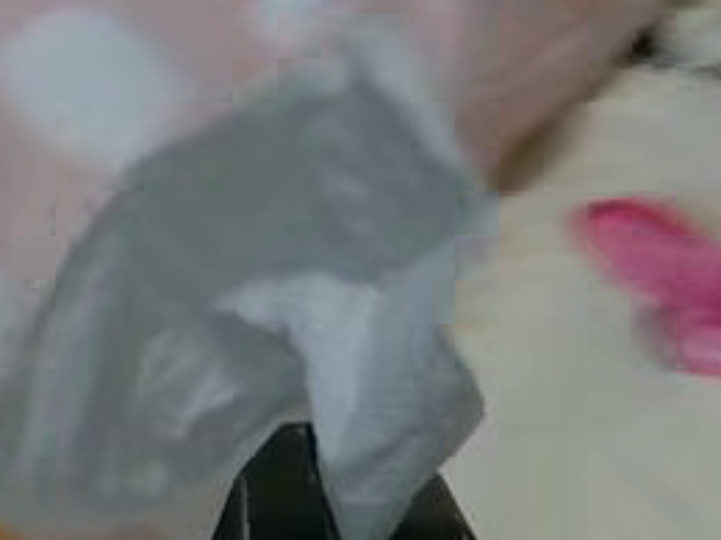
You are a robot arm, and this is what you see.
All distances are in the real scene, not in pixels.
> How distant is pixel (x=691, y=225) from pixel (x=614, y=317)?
5.3 cm
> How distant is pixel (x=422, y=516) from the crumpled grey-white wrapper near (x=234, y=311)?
3.4 cm
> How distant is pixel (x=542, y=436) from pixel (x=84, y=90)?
13.0 cm
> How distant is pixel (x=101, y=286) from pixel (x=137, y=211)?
0.9 cm
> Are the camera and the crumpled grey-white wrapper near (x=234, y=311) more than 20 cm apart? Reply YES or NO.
NO
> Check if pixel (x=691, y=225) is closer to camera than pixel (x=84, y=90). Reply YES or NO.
NO
